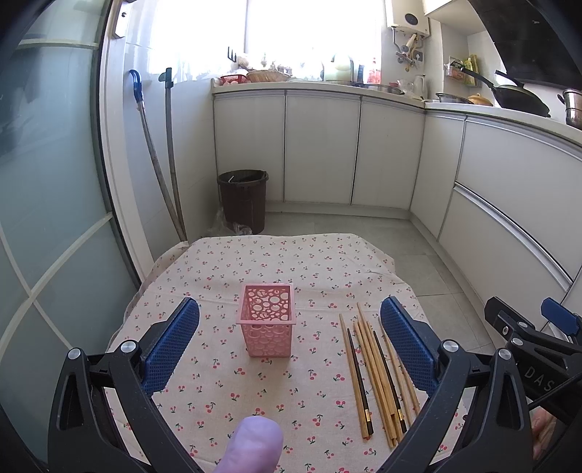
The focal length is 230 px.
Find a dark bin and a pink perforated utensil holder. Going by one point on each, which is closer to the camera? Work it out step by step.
Dark bin: at (243, 187), depth ≈ 99.5 cm
Pink perforated utensil holder: at (273, 330), depth ≈ 27.8 cm
Compare the depths: 27.8 < 99.5
Closer to the camera: pink perforated utensil holder
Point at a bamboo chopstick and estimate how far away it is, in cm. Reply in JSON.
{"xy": [350, 358], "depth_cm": 31.6}
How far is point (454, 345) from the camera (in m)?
0.060
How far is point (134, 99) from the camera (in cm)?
43.5
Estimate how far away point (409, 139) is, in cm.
107.4
